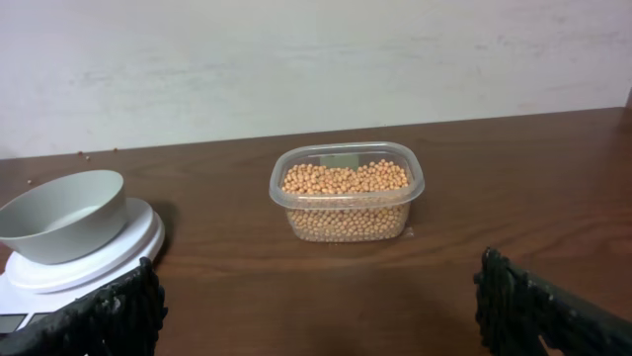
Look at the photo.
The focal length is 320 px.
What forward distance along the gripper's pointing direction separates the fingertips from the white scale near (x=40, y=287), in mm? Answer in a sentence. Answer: Projected onto the approach axis, the distance from the fingertips to the white scale near (x=40, y=287) comes to 149 millimetres.
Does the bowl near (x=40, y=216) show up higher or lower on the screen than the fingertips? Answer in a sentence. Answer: In the photo, the bowl near (x=40, y=216) appears higher than the fingertips.
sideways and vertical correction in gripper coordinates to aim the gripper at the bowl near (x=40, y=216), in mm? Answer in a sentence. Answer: The sideways and vertical offset from the gripper's axis to the bowl near (x=40, y=216) is 305 millimetres left and 116 millimetres down.
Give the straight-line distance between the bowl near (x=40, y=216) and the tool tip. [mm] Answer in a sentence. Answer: The straight-line distance between the gripper tips and the bowl near (x=40, y=216) is 399 millimetres.
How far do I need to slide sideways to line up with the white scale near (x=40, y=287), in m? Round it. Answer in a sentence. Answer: Relative to the jaws, the side-to-side position of the white scale near (x=40, y=287) is 0.25 metres left.
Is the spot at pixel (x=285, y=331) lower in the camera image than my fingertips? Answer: Yes.
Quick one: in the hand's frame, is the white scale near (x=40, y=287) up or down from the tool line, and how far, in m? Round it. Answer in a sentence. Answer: For the arm to point straight at the white scale near (x=40, y=287), its up/down shift in the gripper frame is 0.14 metres down.
